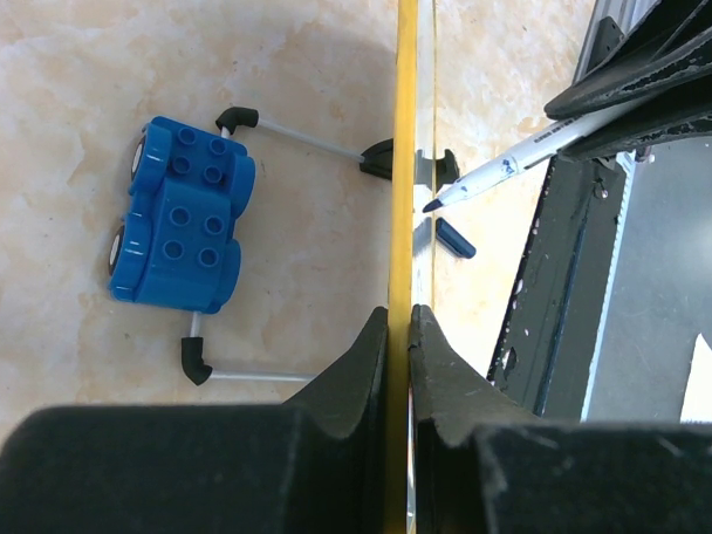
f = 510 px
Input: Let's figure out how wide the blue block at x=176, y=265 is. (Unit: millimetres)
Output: I'd put it at 49 mm.
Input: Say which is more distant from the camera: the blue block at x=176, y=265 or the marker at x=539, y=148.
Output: The blue block, I'd say.
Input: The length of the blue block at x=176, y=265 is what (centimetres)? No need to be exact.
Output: Around 9 cm long.
